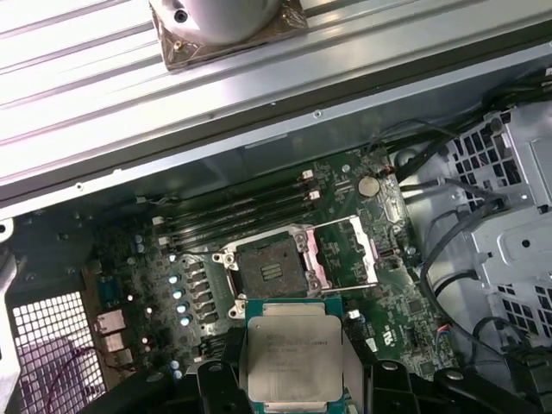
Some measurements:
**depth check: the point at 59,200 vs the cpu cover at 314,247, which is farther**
the cpu cover at 314,247

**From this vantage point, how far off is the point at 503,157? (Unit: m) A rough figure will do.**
0.27m

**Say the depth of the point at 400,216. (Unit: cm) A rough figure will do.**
33cm

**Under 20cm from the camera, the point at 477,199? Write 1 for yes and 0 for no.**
0

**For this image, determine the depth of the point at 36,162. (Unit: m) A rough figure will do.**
0.36m

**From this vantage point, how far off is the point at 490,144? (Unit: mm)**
281mm

